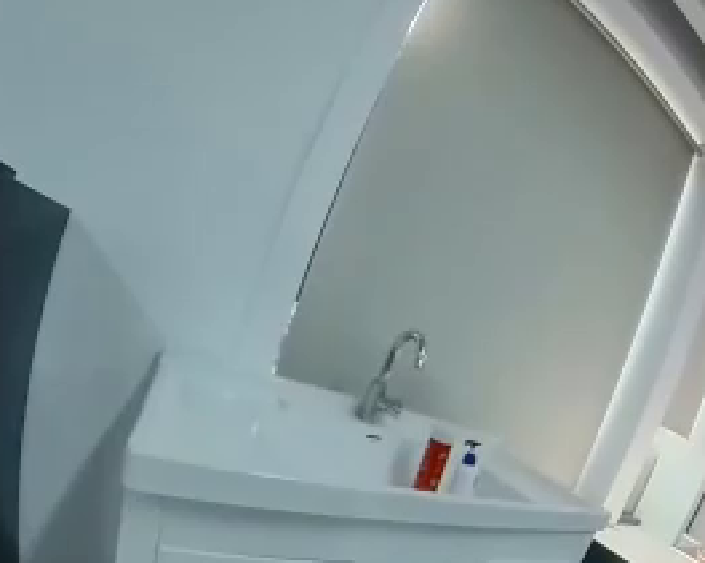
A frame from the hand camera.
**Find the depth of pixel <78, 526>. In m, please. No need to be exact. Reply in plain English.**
0.80 metres from the camera.

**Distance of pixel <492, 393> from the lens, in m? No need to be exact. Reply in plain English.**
About 1.34 metres from the camera.

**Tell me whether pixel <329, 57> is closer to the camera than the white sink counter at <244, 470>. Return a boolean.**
False

